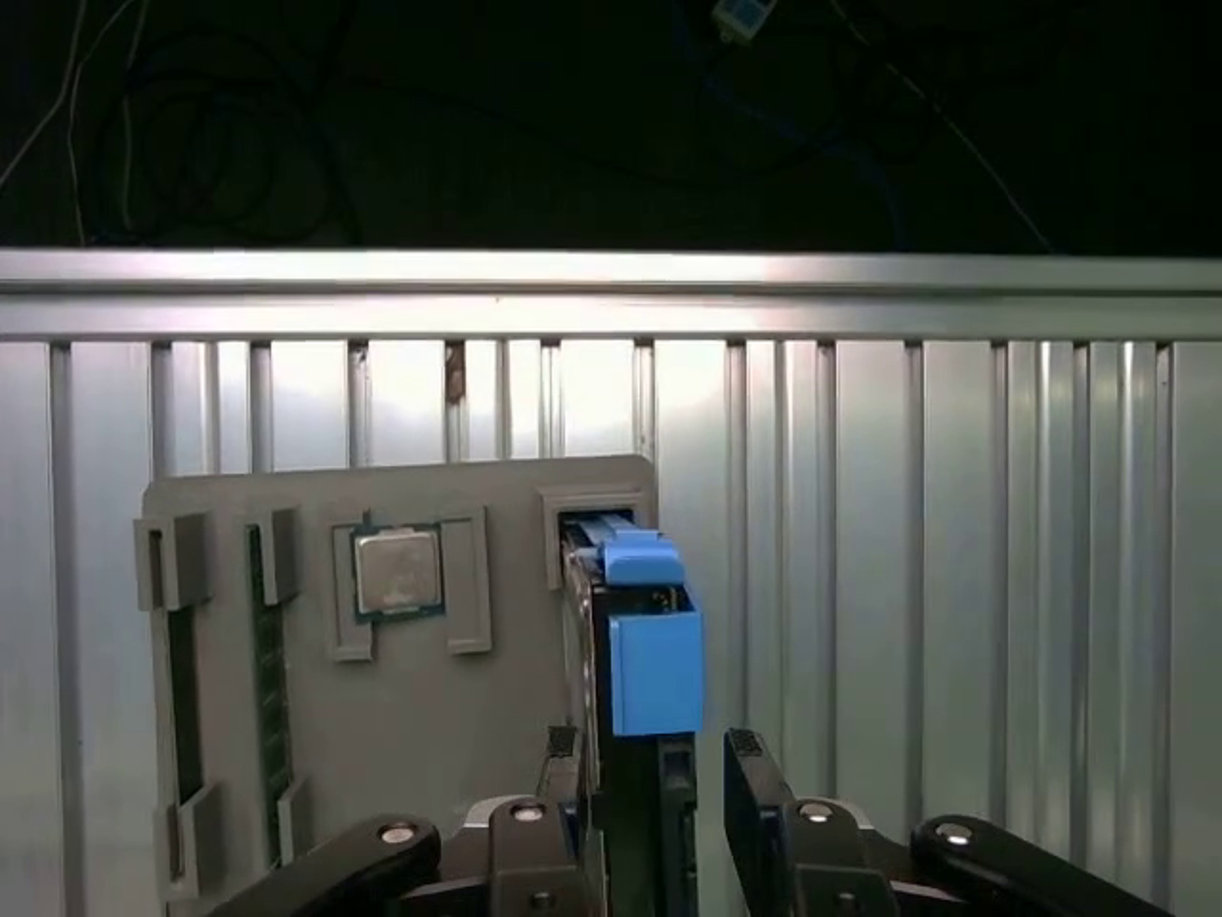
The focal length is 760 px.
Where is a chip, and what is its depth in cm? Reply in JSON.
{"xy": [398, 570], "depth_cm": 29.6}
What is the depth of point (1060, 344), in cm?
33.3
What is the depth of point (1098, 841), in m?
0.339
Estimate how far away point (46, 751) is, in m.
0.302
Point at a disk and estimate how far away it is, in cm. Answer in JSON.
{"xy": [650, 669], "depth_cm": 16.2}
